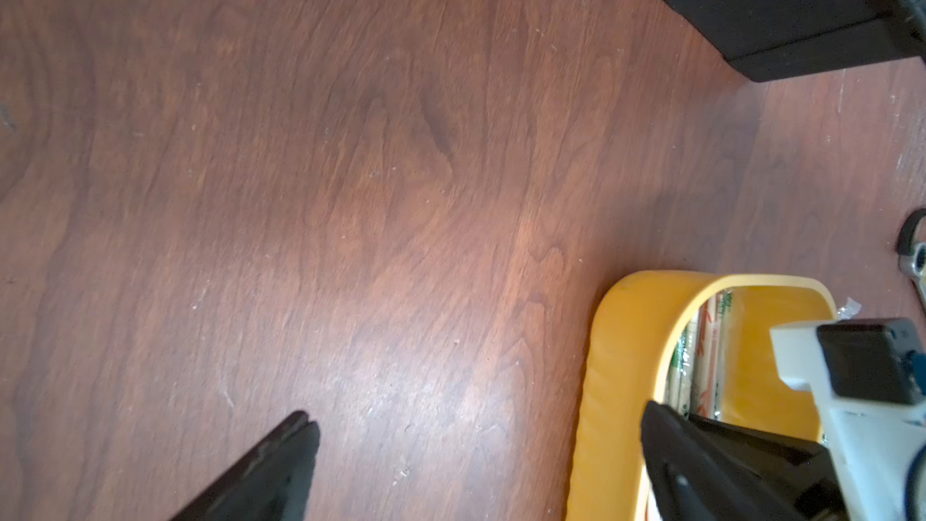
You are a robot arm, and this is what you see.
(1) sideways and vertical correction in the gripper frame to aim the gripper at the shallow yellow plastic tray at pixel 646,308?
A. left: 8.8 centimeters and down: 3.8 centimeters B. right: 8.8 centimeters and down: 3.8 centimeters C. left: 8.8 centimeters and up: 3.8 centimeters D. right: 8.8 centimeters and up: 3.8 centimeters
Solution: B
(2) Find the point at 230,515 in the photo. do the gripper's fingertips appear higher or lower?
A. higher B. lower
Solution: A
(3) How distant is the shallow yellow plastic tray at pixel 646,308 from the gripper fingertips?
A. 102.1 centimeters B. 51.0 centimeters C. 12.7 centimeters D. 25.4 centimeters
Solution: C
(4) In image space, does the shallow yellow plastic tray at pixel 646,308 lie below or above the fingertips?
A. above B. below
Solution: A
